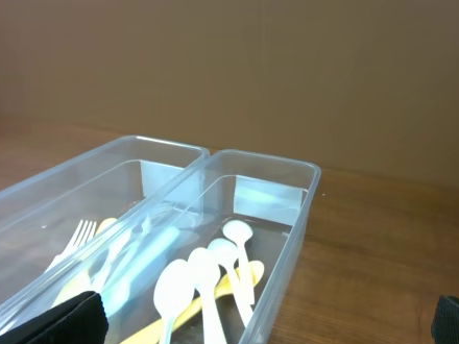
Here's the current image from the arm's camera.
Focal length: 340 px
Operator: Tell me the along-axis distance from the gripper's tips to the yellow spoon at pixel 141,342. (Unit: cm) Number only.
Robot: 12.3
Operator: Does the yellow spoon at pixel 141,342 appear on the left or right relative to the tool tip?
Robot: left
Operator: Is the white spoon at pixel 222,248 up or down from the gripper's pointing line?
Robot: down
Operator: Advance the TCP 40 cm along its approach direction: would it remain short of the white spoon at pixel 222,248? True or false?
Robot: False.
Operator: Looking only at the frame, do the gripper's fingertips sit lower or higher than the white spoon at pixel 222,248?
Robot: Lower.
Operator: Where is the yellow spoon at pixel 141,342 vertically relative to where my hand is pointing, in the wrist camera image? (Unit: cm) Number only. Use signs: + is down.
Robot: 15.7
